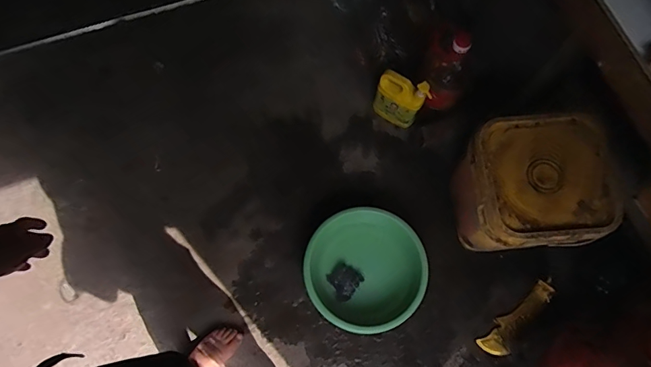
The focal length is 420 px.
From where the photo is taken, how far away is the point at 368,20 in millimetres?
1506

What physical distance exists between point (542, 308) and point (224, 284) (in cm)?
99.2

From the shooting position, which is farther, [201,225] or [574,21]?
[201,225]

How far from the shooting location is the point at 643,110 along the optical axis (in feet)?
2.247

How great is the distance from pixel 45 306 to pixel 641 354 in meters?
1.638

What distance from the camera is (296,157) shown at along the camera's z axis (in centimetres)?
137.0

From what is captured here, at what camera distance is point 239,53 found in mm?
1783

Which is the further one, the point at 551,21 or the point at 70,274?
the point at 70,274

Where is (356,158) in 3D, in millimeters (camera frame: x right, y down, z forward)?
(107, -86, 1426)

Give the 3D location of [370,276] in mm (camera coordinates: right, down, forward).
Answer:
(139, 283, 1277)

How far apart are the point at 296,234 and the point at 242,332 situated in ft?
1.103

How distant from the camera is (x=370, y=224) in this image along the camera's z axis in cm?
128.7

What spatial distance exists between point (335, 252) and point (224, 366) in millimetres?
468

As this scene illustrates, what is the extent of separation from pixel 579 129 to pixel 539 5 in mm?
360

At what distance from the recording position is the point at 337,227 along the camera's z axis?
1293 mm

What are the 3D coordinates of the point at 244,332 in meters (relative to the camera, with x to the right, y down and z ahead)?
(-0.247, 0.454, 1.272)

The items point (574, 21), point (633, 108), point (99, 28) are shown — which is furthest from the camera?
point (99, 28)

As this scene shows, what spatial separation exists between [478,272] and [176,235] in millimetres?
974

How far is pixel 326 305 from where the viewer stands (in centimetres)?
128.3

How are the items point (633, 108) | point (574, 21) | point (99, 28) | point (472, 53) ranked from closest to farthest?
point (633, 108) → point (574, 21) → point (472, 53) → point (99, 28)

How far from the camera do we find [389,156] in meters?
1.426

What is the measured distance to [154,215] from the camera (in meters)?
1.377

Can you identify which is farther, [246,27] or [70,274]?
[246,27]
